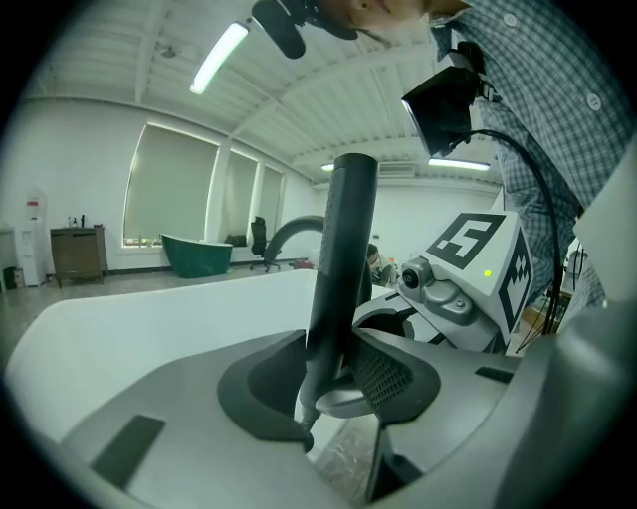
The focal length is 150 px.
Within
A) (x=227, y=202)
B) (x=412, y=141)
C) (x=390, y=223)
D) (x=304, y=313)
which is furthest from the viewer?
(x=390, y=223)

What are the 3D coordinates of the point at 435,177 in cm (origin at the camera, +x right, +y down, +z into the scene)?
(303.3, -205.2, 323.7)

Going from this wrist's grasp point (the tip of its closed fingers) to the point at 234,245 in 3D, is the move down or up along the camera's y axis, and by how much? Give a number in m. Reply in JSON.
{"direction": "up", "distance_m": 0.245}

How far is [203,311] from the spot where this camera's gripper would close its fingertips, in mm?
720

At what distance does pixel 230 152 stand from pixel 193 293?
353.6 centimetres

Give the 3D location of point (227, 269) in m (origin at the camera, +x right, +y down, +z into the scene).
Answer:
(-1.809, 0.315, 2.571)

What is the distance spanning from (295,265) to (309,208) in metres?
3.07

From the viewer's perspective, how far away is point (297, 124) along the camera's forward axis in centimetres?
233.4

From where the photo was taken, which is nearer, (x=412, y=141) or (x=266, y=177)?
(x=412, y=141)

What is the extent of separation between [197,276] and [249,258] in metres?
1.43

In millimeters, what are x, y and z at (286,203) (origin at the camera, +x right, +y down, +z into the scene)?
(-1076, -1480, 4236)

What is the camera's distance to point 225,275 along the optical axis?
2442 millimetres

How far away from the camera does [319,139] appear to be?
2790 millimetres

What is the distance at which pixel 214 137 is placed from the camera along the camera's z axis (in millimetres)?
2236

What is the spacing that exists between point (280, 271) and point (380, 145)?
3.42 metres

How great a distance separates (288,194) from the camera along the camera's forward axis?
4230 millimetres

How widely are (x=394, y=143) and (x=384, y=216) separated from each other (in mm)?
2031

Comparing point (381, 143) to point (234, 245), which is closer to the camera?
point (381, 143)

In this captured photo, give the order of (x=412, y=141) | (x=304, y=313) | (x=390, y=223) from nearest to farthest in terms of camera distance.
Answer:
(x=304, y=313), (x=412, y=141), (x=390, y=223)

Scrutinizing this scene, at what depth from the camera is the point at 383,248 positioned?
13.572 feet

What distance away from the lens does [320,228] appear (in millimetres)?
221

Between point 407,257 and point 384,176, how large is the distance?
225.6 cm

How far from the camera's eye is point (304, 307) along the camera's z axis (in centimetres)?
108.9

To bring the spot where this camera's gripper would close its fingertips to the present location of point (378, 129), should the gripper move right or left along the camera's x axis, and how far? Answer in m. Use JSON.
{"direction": "right", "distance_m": 1.010}

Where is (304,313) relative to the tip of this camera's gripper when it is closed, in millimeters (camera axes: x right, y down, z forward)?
(-148, 400, 967)

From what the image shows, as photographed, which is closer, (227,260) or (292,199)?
(227,260)

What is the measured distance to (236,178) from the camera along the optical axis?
2.94 m
